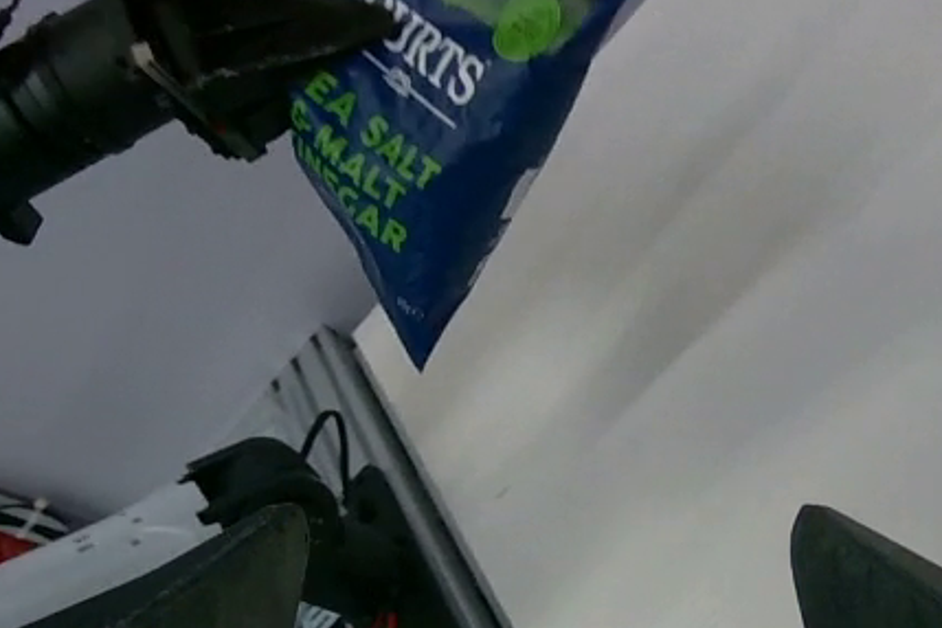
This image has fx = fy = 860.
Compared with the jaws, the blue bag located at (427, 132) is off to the left.
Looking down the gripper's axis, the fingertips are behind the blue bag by 23.4 cm.
